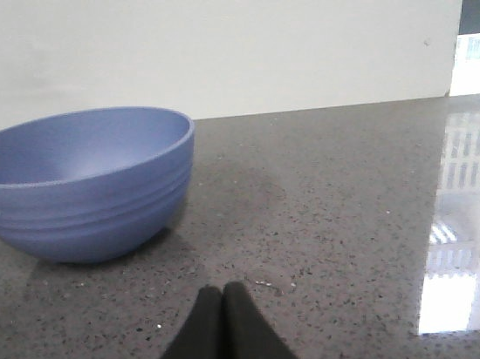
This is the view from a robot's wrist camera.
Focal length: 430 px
horizontal and vertical end effector correction for the bowl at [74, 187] (millimetres; use signs: + is right and down): [-73, -3]
fingers to the bowl forward along the tool axis (millimetres): 102
